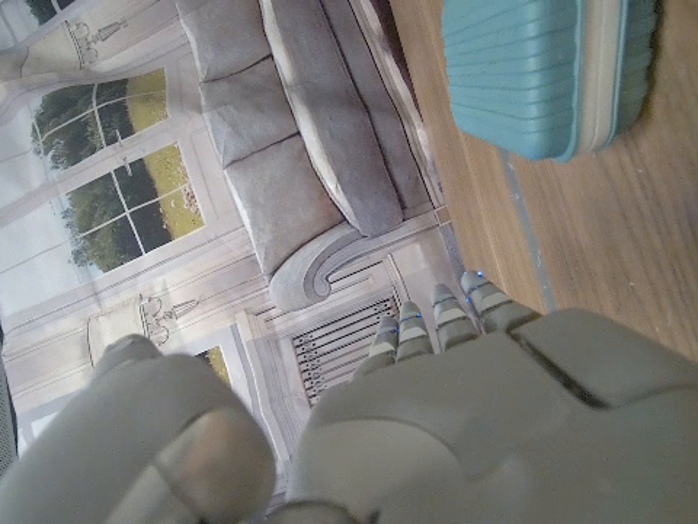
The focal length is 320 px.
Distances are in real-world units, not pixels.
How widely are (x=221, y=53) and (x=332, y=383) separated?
628 mm

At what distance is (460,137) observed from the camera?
0.38 metres

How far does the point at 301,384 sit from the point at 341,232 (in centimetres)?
24.8

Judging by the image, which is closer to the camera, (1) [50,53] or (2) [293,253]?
(2) [293,253]

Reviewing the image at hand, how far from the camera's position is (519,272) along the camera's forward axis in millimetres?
306

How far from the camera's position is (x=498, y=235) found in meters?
0.34

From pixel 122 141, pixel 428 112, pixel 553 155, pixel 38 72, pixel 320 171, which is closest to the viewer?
pixel 553 155

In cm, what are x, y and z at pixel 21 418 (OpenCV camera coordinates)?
(-59.2, 26.1, 59.9)

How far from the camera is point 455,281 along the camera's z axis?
537 mm

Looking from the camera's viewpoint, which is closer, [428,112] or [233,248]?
[428,112]

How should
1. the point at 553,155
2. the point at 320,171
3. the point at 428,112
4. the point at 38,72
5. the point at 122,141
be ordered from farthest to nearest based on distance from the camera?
the point at 38,72
the point at 122,141
the point at 320,171
the point at 428,112
the point at 553,155

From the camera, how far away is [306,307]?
0.56 m

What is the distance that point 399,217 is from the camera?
553 mm

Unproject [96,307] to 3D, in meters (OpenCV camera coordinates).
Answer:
(-0.471, 0.080, 0.620)

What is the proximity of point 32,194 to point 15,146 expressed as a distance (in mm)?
111

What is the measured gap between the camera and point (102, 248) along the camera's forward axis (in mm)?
619

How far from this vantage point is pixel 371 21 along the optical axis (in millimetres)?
616

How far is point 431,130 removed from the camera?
518 mm

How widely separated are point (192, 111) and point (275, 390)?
48.6 cm

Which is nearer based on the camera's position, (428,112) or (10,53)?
(428,112)

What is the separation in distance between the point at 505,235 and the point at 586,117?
0.671 feet

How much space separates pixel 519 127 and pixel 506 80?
19mm

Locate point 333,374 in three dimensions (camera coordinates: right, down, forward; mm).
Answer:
(-25, 176, 543)
